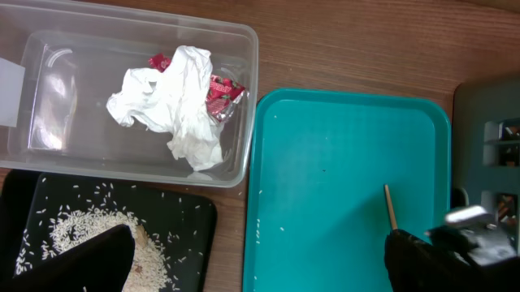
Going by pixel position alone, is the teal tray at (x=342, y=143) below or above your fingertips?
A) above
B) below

A) above

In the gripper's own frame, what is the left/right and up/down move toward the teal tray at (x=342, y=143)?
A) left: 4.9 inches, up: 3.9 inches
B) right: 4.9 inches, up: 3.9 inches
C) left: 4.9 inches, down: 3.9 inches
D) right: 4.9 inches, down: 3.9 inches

D) right: 4.9 inches, down: 3.9 inches

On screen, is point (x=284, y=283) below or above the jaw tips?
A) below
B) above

A) below

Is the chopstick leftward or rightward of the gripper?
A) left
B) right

B) right

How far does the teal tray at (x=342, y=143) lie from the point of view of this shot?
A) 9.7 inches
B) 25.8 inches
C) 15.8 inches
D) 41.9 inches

C) 15.8 inches

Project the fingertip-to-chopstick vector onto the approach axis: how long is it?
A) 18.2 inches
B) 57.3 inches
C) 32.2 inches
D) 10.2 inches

D) 10.2 inches

